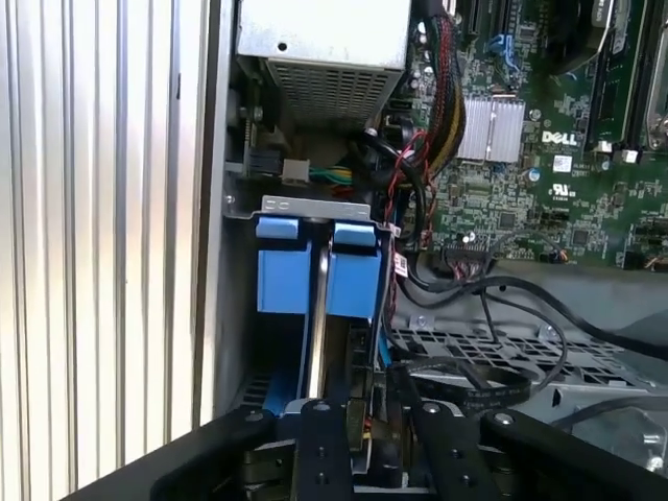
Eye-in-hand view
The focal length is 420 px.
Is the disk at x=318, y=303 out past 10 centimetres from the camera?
yep
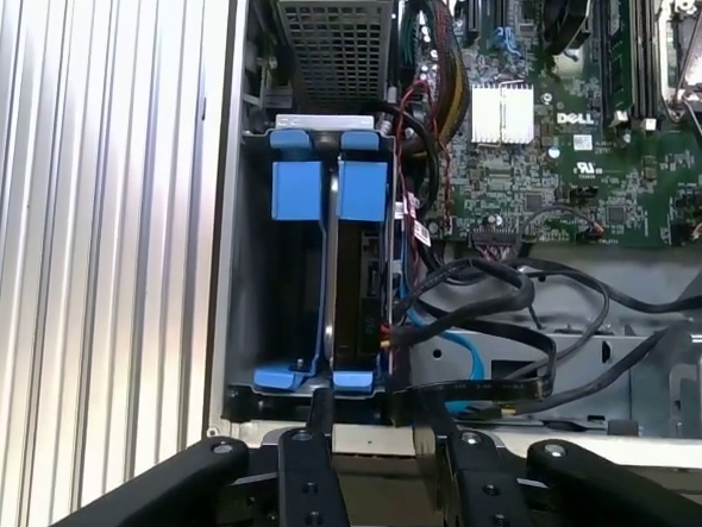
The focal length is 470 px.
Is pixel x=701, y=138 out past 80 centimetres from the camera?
nope
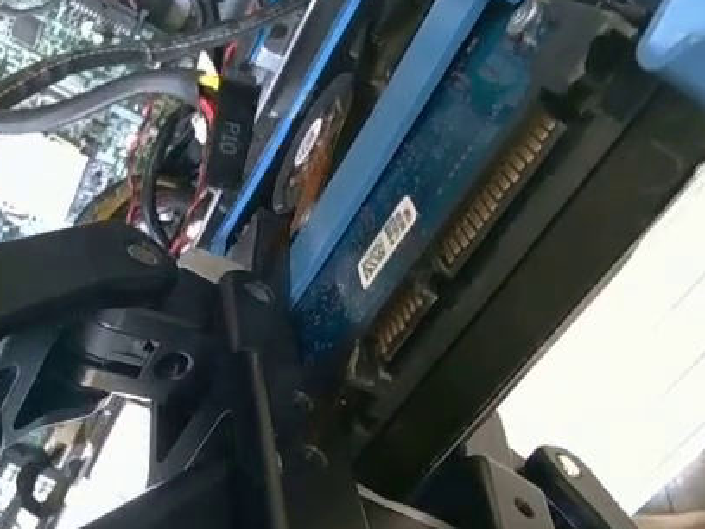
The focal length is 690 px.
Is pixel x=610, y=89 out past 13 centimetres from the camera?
nope
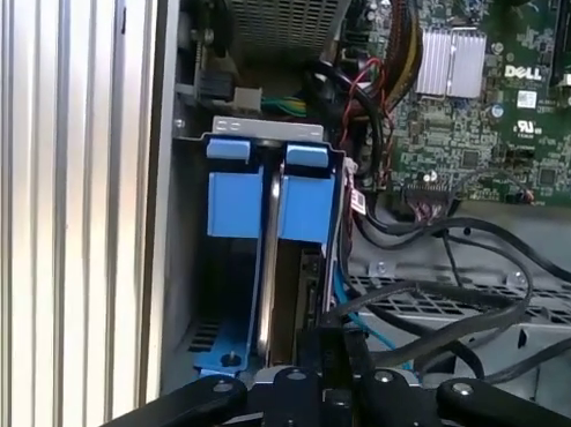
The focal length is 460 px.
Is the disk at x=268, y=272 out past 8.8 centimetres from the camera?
yep
